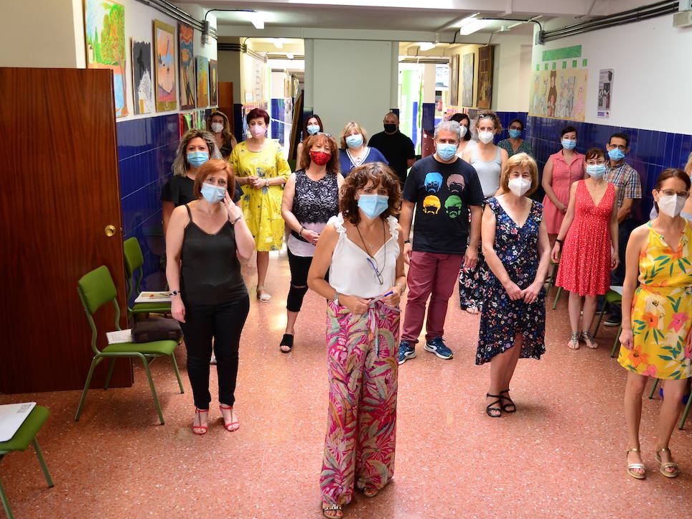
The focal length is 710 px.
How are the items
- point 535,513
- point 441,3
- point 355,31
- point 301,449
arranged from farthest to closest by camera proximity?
point 355,31 → point 441,3 → point 301,449 → point 535,513

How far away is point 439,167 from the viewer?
5.01 metres

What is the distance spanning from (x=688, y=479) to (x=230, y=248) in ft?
9.22

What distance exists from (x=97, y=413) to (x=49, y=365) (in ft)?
1.87

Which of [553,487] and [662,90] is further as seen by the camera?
[662,90]

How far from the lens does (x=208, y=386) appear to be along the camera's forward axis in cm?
435

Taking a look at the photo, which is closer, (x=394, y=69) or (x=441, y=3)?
(x=441, y=3)

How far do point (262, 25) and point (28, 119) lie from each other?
7587mm

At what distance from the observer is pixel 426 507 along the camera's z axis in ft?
11.4

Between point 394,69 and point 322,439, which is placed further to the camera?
point 394,69

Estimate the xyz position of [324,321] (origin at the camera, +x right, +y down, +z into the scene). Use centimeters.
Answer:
(-19, 55, 637)

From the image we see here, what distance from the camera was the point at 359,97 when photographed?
13.4 meters

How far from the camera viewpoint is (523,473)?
12.5 ft

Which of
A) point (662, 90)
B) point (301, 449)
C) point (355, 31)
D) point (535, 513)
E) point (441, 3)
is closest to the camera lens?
point (535, 513)

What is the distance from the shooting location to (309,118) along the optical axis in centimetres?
789

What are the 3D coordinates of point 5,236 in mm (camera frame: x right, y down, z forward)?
(-2147, -142, 4635)

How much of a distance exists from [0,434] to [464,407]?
8.87 feet

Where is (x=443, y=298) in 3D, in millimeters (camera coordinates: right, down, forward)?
(745, 302, 5379)

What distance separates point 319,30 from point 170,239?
10227mm

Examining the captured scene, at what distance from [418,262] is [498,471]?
183 cm

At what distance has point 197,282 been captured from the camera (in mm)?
3922

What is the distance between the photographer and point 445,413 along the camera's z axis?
4.54 metres

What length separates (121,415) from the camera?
177 inches
